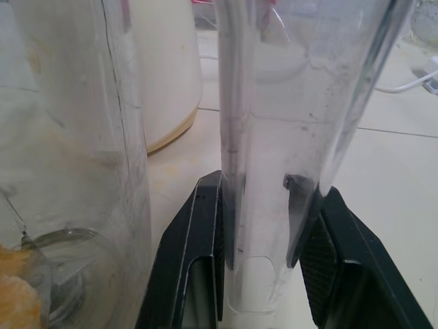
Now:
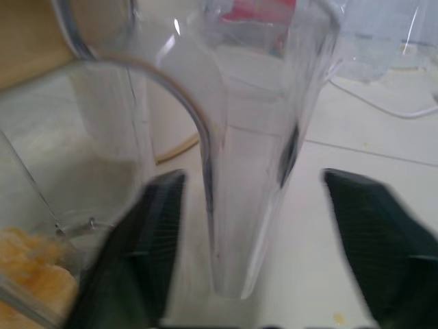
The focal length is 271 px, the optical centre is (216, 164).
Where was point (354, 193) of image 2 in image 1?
on the gripper
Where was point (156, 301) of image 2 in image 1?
on the gripper
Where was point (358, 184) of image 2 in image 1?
on the gripper
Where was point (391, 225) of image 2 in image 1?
on the gripper
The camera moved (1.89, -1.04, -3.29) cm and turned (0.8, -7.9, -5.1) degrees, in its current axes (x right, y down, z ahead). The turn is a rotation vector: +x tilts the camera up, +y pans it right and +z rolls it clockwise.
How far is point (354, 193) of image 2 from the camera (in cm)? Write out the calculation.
Same point in image 1: it moves with the camera, so can't triangulate
Estimated depth ~ 8.1 cm
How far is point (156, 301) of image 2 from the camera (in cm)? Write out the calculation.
Same point in image 1: it moves with the camera, so can't triangulate
Estimated depth ~ 6.7 cm
